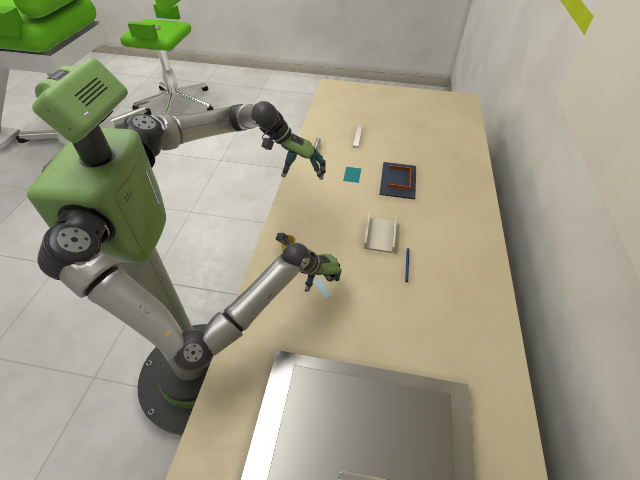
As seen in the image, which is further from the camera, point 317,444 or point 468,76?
point 468,76

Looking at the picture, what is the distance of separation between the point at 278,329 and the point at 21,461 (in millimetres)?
1462

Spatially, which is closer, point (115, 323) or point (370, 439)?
point (370, 439)

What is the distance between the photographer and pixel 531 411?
994 millimetres

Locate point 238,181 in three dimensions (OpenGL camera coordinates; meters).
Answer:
(-0.616, 0.442, -2.941)

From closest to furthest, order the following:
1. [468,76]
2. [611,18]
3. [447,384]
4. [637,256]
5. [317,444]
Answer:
[637,256] → [611,18] → [317,444] → [447,384] → [468,76]

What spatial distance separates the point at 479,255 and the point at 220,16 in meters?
3.76

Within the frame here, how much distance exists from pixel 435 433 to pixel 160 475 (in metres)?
1.35

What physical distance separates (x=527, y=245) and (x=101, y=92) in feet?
4.90

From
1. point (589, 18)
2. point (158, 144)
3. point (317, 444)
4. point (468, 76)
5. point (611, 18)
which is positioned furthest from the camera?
point (468, 76)

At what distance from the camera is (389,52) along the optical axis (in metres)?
3.85

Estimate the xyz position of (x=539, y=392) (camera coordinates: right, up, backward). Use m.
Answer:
(0.715, -0.497, -1.269)

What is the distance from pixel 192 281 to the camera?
232.3 cm

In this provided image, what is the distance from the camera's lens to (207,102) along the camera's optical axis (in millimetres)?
3705

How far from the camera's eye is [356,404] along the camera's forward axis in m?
0.90

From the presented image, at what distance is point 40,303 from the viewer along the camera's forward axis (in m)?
2.21

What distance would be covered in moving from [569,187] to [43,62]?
3.04m

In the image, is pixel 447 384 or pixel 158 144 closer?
pixel 447 384

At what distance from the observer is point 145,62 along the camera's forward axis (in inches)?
167.30

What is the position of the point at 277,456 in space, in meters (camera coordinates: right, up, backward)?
(-0.090, -0.460, -0.827)

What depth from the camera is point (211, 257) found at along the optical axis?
244.8 centimetres

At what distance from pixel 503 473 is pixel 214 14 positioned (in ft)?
14.27

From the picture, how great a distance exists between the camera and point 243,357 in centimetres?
107.9
